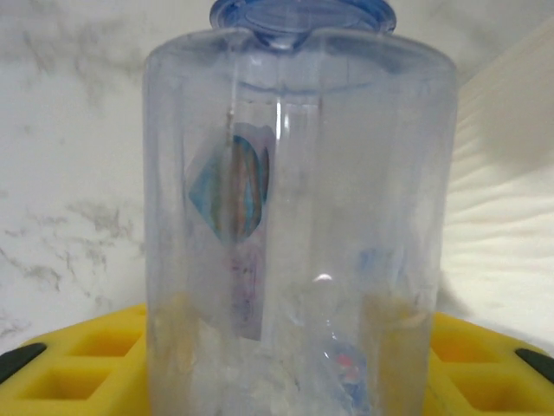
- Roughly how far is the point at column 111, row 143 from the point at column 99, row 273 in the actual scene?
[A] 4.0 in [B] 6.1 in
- A
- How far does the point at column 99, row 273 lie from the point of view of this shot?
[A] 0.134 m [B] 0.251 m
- B
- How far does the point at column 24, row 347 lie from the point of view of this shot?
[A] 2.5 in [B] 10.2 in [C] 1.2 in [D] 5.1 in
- A
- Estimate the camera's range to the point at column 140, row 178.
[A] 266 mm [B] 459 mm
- A
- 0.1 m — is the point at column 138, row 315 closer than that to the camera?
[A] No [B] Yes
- B
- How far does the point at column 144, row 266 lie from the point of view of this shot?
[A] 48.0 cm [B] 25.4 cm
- B
